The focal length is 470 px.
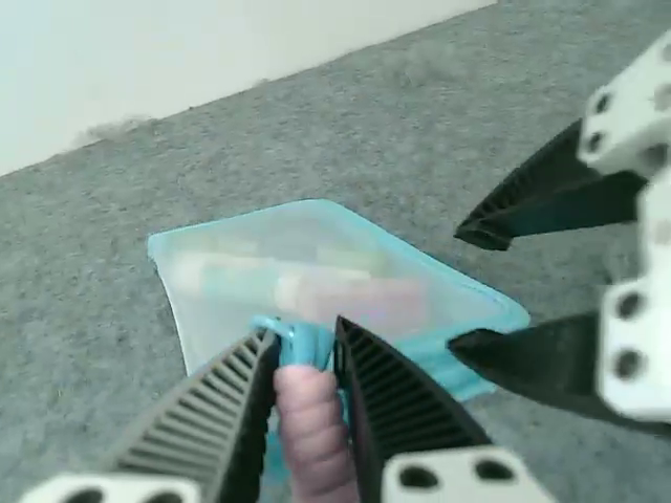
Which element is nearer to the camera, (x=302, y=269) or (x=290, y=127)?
(x=302, y=269)

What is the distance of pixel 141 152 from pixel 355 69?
0.22 meters

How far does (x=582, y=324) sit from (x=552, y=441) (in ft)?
0.53

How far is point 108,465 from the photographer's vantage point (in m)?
0.07

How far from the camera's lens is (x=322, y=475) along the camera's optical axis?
99 millimetres

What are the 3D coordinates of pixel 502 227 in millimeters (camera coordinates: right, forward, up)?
(51, 143, 8)

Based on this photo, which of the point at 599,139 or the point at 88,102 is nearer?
the point at 599,139

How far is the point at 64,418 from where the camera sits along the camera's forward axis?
0.25 meters

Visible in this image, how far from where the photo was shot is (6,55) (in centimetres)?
35.8

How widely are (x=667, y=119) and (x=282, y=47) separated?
0.43 metres

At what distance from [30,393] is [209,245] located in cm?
13.1

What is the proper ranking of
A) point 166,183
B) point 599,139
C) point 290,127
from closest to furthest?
point 599,139
point 166,183
point 290,127

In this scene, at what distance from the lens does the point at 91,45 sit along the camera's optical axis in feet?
1.26

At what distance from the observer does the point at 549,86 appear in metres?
0.42

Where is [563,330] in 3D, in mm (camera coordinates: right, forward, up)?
(47, 97, -16)

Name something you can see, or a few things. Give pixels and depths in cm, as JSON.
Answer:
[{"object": "pouch", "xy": [315, 262], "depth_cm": 29.1}]

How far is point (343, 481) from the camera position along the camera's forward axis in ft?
0.33

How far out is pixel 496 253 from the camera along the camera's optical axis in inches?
11.92
